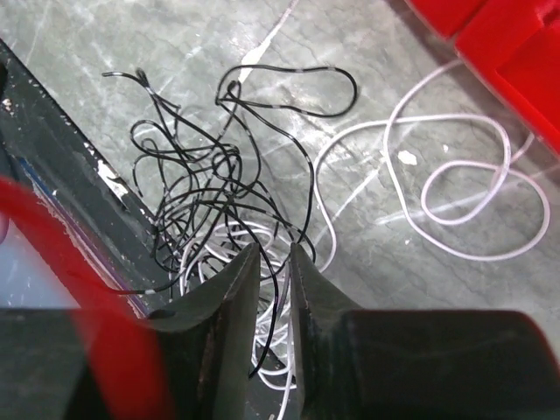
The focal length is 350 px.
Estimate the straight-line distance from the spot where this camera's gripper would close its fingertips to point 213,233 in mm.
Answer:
65

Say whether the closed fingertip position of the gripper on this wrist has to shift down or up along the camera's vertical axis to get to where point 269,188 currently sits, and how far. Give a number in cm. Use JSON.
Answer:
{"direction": "up", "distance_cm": 2.9}

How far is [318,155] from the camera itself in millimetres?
164

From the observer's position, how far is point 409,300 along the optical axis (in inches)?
6.40

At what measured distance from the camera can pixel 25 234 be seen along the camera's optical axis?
282 mm

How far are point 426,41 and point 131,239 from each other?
0.207 metres

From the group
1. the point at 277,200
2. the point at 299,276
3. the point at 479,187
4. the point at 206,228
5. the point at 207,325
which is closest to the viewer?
the point at 207,325

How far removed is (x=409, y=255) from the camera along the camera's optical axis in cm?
15.7

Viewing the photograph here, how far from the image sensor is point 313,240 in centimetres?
17.6

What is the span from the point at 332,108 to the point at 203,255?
0.116 metres

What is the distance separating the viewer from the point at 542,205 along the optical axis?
0.430 ft

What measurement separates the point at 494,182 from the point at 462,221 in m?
0.020

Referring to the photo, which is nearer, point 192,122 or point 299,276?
point 299,276

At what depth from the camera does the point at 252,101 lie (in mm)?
172

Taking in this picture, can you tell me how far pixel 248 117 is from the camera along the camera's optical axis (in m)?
0.175

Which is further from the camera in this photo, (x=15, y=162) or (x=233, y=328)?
(x=15, y=162)

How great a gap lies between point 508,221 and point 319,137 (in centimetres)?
8.7

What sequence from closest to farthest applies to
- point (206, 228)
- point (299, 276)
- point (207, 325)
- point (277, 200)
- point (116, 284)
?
point (207, 325) → point (299, 276) → point (277, 200) → point (206, 228) → point (116, 284)

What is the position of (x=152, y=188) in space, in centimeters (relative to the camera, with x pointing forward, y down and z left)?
(21.5, -1.2, 8.4)

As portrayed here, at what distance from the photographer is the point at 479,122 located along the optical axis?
13.3 centimetres

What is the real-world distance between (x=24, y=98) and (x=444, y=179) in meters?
0.282

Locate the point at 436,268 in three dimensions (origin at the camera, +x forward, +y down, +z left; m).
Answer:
(0.154, 0.027, -0.067)

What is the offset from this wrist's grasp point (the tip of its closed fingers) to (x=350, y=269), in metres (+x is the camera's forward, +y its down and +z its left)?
(0.022, 0.012, -0.037)

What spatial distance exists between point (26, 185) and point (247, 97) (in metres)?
0.205

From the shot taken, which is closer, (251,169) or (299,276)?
(299,276)

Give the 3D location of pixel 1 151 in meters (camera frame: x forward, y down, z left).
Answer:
(0.266, -0.044, 0.224)

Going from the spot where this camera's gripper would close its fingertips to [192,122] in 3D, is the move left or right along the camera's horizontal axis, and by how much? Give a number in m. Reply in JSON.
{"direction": "left", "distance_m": 0.047}
